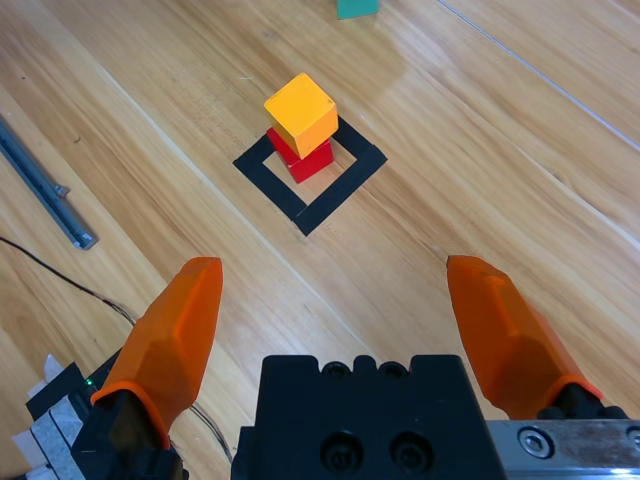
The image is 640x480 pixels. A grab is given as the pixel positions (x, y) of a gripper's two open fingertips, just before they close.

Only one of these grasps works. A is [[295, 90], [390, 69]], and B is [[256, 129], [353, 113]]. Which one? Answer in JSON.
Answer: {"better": "B", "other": "slips"}

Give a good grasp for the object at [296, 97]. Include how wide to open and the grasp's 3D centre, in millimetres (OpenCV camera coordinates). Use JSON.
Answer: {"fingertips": [[270, 148], [338, 103]], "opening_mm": 66, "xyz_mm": [-12, -98, 315]}

